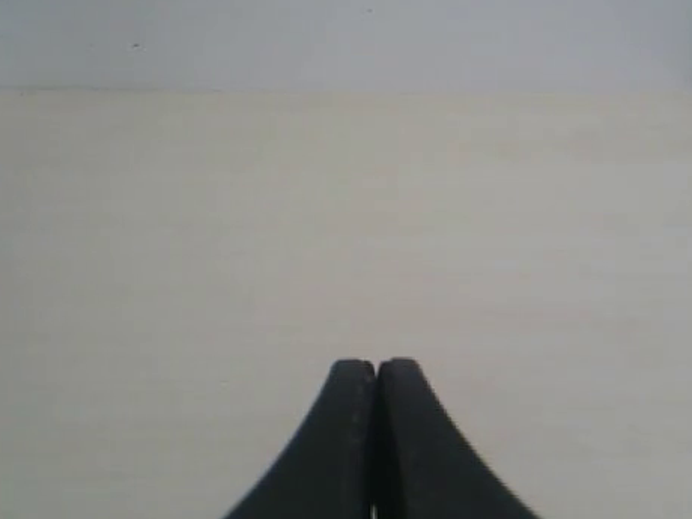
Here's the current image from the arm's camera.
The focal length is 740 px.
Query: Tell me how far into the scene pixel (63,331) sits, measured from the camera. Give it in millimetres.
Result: 412 millimetres
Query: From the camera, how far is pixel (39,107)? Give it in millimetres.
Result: 646 millimetres
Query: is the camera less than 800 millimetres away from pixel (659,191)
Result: Yes
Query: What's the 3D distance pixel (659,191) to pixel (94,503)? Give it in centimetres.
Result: 44.3 centimetres
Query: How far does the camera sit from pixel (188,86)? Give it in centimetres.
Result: 68.7 centimetres
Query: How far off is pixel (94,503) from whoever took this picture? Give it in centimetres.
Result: 32.6 centimetres
